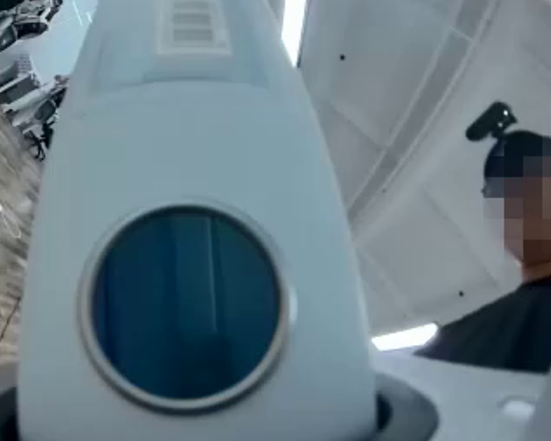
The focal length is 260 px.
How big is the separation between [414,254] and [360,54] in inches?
92.77

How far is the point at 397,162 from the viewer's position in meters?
2.926

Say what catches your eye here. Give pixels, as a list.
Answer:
- round dark-blue disc (188,306)

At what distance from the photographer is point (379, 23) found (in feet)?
7.530

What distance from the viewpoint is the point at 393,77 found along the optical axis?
99.19 inches

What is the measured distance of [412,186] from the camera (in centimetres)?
291.0

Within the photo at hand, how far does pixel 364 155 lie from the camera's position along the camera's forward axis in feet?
10.546

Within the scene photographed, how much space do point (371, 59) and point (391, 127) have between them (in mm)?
736

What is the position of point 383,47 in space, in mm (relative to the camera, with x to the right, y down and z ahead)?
(1168, -1682, 2415)

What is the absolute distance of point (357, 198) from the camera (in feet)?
11.642

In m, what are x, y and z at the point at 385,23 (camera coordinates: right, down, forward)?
(1.182, -1.866, 2.263)

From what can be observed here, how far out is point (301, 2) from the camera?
1.888m

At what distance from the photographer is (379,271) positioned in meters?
3.801
